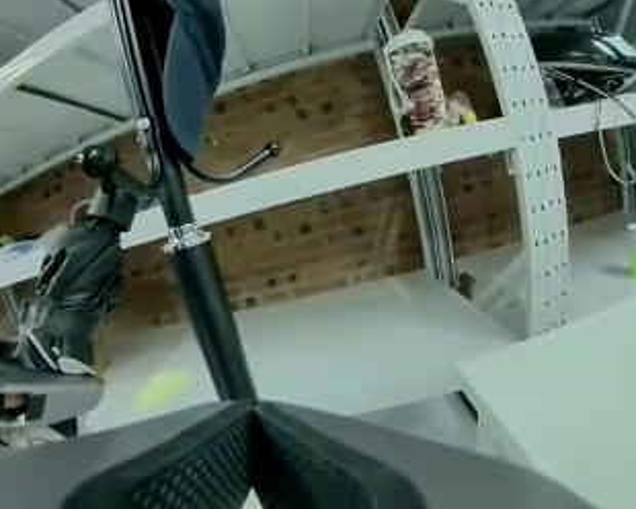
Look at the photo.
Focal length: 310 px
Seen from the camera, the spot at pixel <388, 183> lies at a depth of 113.6 cm.
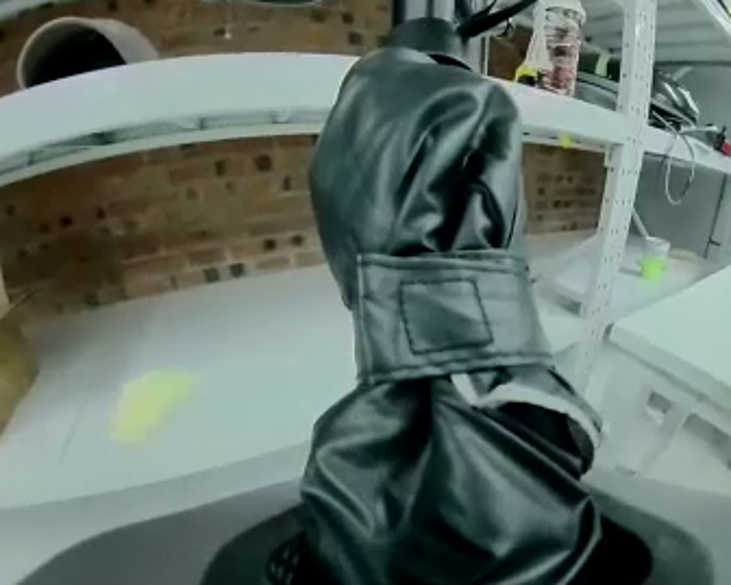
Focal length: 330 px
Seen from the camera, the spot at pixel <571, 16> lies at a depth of 37.3 cm.
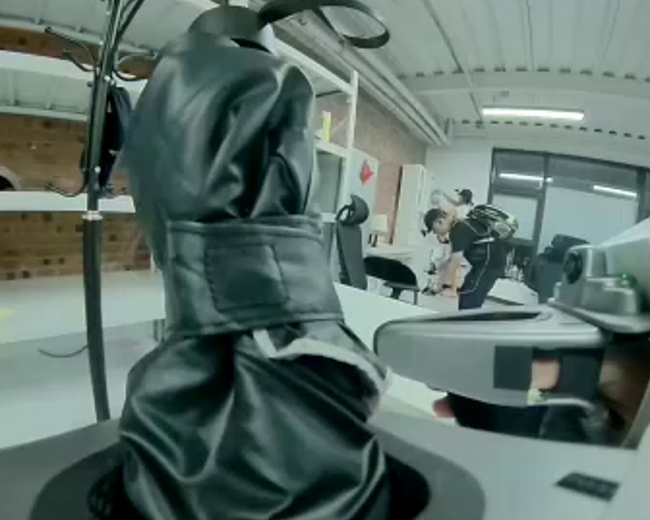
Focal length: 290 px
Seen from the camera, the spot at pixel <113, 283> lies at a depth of 116.9 cm.
